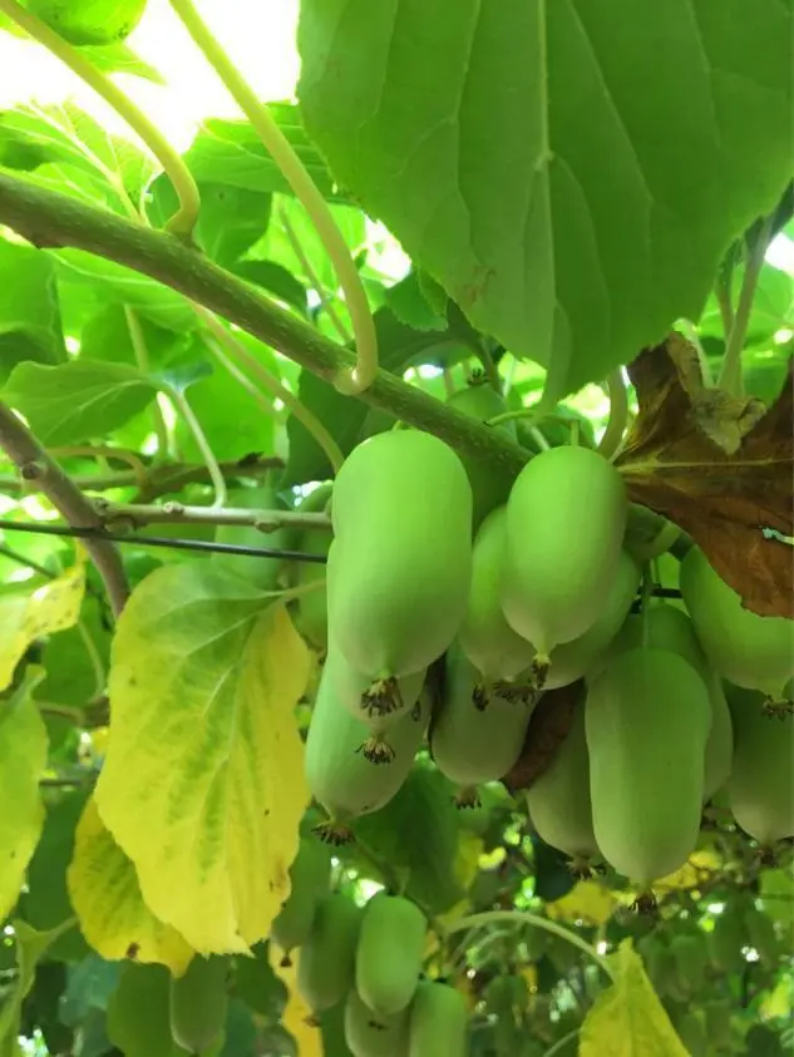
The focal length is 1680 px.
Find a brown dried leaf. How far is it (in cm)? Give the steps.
Location: (716, 473)
Edge pixels: (651, 350), (792, 616)
Apparent span = sqrt((792 - 651)^2 + (616 - 350)^2) = 301 px
Physical span: about 5.4 cm
Distance from the camera = focal length * physical span / apparent span = 1680 * 5.4 / 301 = 30.1 cm
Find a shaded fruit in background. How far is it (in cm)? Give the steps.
Location: (346, 760)
Edge pixels: (334, 650), (341, 833)
Apparent span = sqrt((341 - 334)^2 + (833 - 650)^2) = 183 px
Physical span: about 3.5 cm
Distance from the camera = focal length * physical span / apparent span = 1680 * 3.5 / 183 = 32.1 cm
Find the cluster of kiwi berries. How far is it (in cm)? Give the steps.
Location: (524, 633)
Edge pixels: (302, 509), (792, 795)
Apparent span = sqrt((792 - 302)^2 + (795 - 509)^2) = 567 px
Physical span: about 10.2 cm
Distance from the camera = focal length * physical span / apparent span = 1680 * 10.2 / 567 = 30.2 cm
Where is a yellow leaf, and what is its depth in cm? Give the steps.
Location: (206, 752)
Edge pixels: (198, 568), (217, 952)
Apparent span = sqrt((217 - 198)^2 + (952 - 568)^2) = 384 px
Physical span: about 8.4 cm
Distance from the camera = focal length * physical span / apparent span = 1680 * 8.4 / 384 = 36.8 cm
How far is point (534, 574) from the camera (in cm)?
28.2
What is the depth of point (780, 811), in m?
0.328
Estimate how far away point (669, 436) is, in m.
0.302
